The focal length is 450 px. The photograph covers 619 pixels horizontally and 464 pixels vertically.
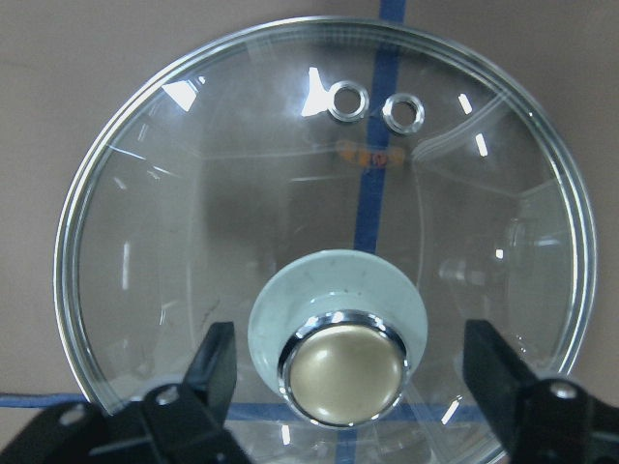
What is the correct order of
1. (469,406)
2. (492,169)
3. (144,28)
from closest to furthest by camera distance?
(144,28) → (492,169) → (469,406)

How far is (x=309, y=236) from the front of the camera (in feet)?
0.668

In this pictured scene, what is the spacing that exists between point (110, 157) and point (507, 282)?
188mm

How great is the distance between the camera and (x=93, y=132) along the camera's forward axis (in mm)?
186

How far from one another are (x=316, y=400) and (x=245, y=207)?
0.290ft

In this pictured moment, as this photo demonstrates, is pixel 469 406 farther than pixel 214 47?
Yes

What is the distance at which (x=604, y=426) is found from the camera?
95mm

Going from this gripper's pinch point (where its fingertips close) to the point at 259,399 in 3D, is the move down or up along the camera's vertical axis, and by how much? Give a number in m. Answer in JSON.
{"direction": "down", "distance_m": 0.046}

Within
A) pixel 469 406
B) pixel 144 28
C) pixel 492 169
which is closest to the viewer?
pixel 144 28

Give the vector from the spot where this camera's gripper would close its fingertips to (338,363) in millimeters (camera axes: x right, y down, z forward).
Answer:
(-5, 4, -14)

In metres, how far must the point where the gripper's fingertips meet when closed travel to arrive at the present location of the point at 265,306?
0.033

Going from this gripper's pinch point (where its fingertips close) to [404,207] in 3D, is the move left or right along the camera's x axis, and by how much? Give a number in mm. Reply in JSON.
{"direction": "right", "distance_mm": 28}

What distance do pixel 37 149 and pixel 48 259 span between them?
48 mm

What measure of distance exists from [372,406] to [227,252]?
0.093 meters

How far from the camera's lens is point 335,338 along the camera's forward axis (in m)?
0.144

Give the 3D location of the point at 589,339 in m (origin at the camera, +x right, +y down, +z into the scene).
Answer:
(0.138, 0.055, 0.228)

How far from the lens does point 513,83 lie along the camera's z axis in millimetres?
190

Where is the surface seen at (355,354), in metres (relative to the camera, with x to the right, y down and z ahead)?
(0.012, 0.040, 0.145)

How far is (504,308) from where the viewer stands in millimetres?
220

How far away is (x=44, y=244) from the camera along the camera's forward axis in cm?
19.8

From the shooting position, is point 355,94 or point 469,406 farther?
point 469,406

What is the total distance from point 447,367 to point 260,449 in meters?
0.105

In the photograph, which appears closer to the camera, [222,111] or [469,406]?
[222,111]

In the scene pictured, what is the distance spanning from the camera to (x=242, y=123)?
188mm

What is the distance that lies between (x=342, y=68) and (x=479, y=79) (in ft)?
0.189

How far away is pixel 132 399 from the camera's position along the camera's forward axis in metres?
0.213

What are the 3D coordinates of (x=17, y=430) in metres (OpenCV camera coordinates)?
(-0.148, 0.099, 0.222)
